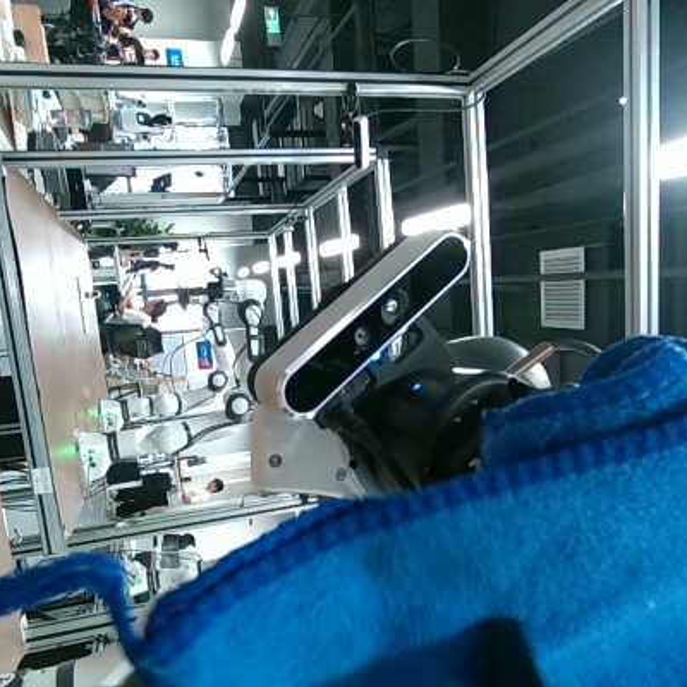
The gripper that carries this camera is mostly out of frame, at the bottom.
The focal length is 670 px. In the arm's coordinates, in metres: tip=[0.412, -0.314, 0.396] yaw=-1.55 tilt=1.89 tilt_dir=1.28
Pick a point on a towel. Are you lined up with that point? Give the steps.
Towel: pixel (555, 567)
Going straight down, the gripper lands: left of the image
Gap right in the image ~ 0.014 m
Gap up in the image ~ -0.028 m
Image right, in the arm's axes = (cos(yaw), sin(yaw)) = (cos(-1.55), sin(-1.55)) = (0.021, -1.000)
Image up, in the arm's axes = (-sin(yaw), cos(yaw)) = (1.000, 0.021)
Move = gap right * image right + gap up * image up = 0.014 * (0.021, -1.000) + (-0.028) * (1.000, 0.021) = (-0.028, -0.015) m
Goal = tip + move = (0.412, -0.314) + (-0.028, -0.015) = (0.384, -0.329) m
Distance to move = sqrt((-0.028)**2 + (-0.015)**2) = 0.032 m
Lined up (within 0.02 m)? 0.032 >= 0.02, so no
